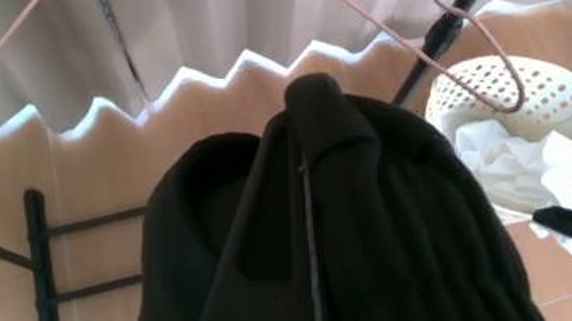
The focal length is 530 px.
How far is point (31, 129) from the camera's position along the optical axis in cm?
139.8

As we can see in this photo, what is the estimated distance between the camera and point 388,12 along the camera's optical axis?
1417 mm

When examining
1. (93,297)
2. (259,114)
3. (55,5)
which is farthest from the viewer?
(259,114)

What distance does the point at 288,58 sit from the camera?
1.439 metres

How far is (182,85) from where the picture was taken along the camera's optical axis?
1481mm

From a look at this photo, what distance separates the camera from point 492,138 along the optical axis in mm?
1409

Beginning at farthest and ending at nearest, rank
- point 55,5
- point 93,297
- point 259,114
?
1. point 259,114
2. point 93,297
3. point 55,5

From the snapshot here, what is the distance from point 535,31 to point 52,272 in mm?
1558

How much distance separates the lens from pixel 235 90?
148.9 centimetres

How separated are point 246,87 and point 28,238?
686 mm

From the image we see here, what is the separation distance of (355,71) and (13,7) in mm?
915

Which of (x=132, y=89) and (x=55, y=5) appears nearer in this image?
(x=55, y=5)

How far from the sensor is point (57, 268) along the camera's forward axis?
1.285 m

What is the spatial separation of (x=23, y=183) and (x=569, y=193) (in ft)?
4.216

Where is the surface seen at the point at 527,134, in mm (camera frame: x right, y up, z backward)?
(634, 71, -1379)

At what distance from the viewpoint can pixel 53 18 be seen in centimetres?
103.0

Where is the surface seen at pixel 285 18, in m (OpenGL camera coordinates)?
(-0.002, 0.341, -1.249)

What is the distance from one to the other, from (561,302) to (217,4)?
3.725ft

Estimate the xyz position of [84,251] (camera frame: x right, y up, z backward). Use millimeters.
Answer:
(-499, -224, -1305)

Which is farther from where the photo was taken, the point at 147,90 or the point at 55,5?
the point at 147,90

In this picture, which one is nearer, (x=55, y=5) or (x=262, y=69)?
(x=55, y=5)

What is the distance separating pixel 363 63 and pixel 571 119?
57.2 cm

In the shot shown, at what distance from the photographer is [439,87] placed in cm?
123.1
